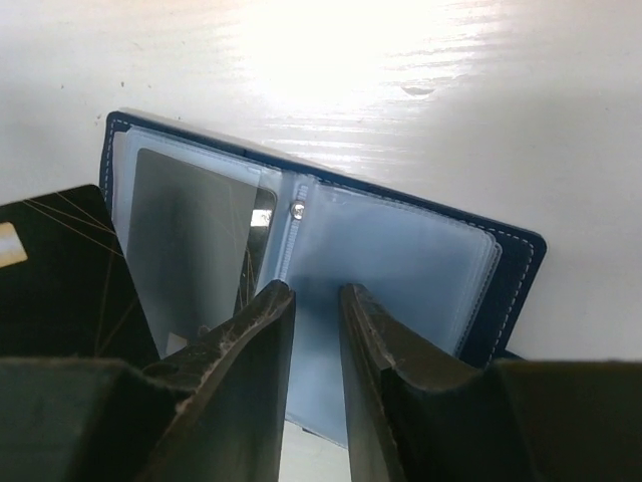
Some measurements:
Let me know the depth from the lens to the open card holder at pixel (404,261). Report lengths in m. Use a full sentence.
Relative to the camera, the open card holder at pixel (404,261) sits at a depth of 0.141 m.
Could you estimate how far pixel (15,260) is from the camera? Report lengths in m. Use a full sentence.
In this image, the depth of pixel (15,260) is roughly 0.114 m.
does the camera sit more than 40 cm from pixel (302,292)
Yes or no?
No.
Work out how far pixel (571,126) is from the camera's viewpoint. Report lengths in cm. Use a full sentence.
The z-distance from the camera to pixel (571,126) is 12.1 cm.
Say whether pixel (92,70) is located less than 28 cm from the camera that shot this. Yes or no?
Yes.
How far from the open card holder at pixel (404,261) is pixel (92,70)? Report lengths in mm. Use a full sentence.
Going straight from pixel (92,70) to the open card holder at pixel (404,261) covers 134 mm.
